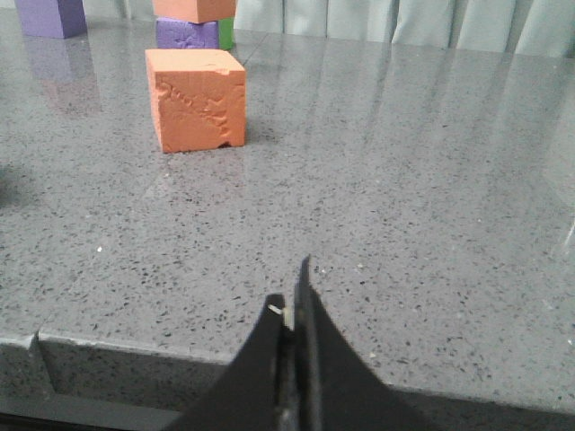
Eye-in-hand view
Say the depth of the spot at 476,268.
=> 23.5 cm
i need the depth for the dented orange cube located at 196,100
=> 31.3 cm
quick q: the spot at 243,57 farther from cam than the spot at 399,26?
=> No
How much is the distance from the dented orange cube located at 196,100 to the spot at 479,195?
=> 20.6 cm
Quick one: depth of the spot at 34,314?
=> 19.1 cm
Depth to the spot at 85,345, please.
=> 18.1 cm
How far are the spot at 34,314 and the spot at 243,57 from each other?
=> 45.0 cm
